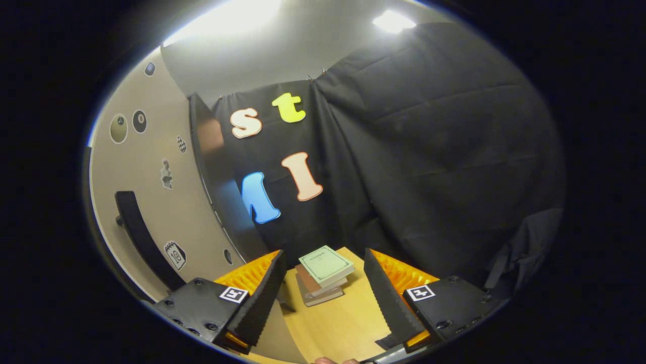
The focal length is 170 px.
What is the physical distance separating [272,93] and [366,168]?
2.850 feet

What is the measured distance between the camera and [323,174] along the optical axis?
97.1 cm

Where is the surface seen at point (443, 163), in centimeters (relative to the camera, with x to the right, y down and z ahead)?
(50.0, -10.6, 53.5)

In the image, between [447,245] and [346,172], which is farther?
[346,172]

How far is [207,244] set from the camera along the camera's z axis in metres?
0.234

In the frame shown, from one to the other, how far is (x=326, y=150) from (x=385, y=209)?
1.699 ft

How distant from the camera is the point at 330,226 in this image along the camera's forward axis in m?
0.958

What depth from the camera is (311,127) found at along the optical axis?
0.979 meters

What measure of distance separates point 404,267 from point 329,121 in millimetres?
1014

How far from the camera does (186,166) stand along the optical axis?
0.255 m

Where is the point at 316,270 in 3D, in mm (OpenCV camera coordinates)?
(-33, 388, 575)

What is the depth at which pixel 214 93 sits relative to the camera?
29.72 inches

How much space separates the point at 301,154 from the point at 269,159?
0.194m

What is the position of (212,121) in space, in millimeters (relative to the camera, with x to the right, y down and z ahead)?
(-430, -282, 464)

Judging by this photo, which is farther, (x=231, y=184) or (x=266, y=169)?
(x=266, y=169)

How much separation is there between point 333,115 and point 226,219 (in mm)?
899

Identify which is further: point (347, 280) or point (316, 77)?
point (316, 77)

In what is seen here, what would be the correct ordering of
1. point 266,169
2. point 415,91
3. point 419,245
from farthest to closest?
point 266,169
point 419,245
point 415,91

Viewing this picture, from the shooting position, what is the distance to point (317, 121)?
3.223 feet

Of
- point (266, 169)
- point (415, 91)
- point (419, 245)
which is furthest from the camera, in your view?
point (266, 169)

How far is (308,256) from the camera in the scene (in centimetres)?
70.2

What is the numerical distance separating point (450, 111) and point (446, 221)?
547mm

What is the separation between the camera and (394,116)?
646 mm
